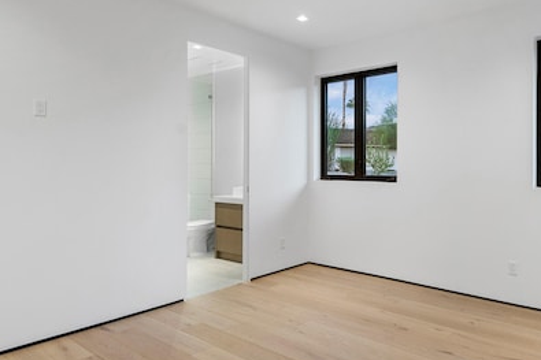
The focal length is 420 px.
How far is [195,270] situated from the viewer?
5.02m

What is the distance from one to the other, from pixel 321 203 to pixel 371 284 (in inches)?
46.1

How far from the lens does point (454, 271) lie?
149 inches

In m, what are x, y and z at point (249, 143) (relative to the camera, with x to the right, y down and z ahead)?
(-0.20, -0.39, 4.42)

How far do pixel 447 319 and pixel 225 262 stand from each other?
9.65 ft

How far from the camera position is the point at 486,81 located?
3.49 metres

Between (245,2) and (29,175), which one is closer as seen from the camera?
(29,175)

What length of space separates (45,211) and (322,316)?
2128 millimetres

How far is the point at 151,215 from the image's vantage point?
364 centimetres

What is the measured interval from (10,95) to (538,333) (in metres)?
3.93

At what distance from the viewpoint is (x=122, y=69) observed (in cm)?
342

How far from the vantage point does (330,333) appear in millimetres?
3031

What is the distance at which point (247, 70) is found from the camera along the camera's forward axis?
4.36 meters

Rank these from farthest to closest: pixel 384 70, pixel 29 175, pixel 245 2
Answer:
1. pixel 384 70
2. pixel 245 2
3. pixel 29 175

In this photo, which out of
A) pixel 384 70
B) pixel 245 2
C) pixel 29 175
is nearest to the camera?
pixel 29 175

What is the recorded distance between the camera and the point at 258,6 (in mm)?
3680

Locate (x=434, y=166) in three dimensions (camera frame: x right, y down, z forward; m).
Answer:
(1.60, -0.13, 3.90)

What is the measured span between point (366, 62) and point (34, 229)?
11.1 feet

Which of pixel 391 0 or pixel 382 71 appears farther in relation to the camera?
pixel 382 71

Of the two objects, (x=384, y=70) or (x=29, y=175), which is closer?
(x=29, y=175)

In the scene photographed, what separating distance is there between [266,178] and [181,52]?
1552 millimetres

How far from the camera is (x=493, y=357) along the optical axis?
2512 mm

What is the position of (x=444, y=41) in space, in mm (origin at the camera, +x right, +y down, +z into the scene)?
(1662, -1323, 3786)
